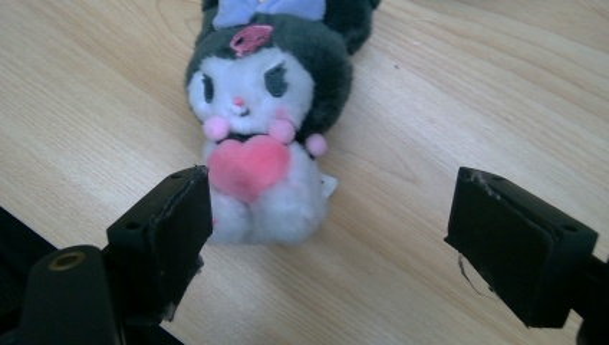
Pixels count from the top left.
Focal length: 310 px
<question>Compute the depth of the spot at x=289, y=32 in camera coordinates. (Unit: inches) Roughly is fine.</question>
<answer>5 inches</answer>
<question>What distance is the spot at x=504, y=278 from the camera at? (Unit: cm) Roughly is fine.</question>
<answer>7 centimeters</answer>
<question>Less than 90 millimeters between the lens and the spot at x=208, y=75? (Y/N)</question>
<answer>N</answer>
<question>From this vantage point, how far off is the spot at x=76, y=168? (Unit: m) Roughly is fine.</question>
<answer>0.16 meters</answer>
